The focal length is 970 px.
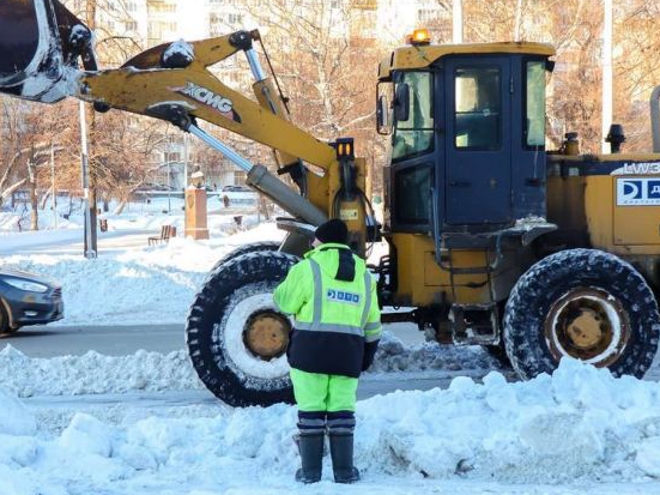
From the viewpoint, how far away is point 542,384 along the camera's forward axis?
696cm

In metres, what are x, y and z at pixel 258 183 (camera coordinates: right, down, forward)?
(-0.66, -0.58, 8.90)

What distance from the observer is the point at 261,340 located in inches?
327

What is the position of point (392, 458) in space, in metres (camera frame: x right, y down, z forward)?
(0.39, 1.33, 6.12)

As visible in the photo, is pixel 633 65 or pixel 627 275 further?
pixel 633 65

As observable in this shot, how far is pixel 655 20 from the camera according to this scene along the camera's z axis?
915 inches

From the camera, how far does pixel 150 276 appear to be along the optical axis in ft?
59.9

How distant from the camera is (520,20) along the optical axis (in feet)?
97.4

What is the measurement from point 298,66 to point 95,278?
13676mm

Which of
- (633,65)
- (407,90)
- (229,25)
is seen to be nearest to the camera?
(407,90)

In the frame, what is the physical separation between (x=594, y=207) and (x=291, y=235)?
2878 millimetres

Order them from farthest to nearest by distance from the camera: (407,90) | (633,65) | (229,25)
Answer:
(229,25), (633,65), (407,90)

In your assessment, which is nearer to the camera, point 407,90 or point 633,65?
point 407,90

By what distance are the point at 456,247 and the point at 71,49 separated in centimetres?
386

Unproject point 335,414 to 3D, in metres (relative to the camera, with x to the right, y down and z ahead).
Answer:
(0.04, 1.01, 5.86)

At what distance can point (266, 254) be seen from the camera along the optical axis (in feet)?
27.7

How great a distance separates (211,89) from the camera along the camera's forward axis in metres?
8.82

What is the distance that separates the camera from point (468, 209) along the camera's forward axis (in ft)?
28.6

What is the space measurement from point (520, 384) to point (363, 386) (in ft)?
7.82

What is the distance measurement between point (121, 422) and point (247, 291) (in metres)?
1.51

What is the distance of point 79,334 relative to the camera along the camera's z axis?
1379cm

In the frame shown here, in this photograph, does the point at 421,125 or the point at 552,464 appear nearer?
the point at 552,464

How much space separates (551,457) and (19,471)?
3223mm
